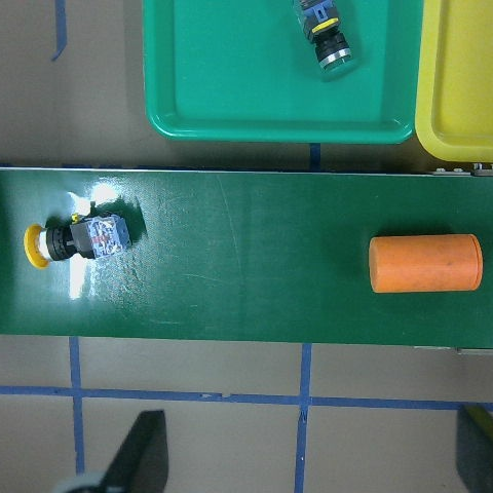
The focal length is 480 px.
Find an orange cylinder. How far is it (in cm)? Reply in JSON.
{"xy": [439, 262], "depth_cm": 38.2}
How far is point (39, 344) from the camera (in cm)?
50.8
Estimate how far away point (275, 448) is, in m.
0.522
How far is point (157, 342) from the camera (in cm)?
50.4
